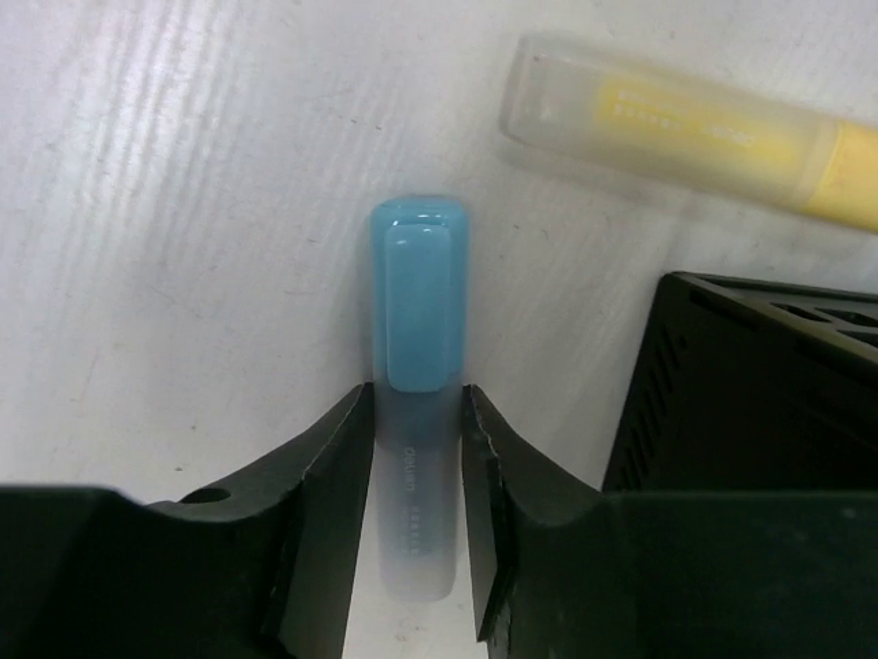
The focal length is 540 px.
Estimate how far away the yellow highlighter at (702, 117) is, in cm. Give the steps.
Actual size ≈ 2.5 cm
Opposite edges: (685, 183), (712, 82)
Apparent size = √((712 − 685)² + (183 − 82)²) = 105 px
Distance = focal length × actual size ÷ apparent size = 540 × 2.5 ÷ 105 = 12.9 cm
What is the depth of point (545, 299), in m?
0.146
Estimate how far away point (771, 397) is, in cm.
10.8
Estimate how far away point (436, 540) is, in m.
0.156
